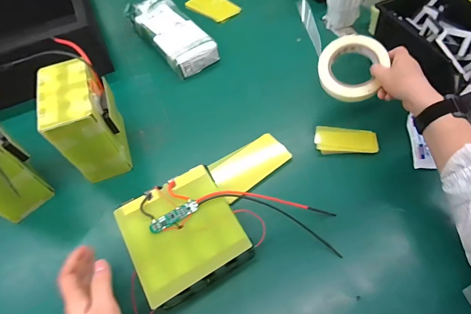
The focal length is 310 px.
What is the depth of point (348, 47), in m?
0.52
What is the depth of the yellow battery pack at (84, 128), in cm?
51.6
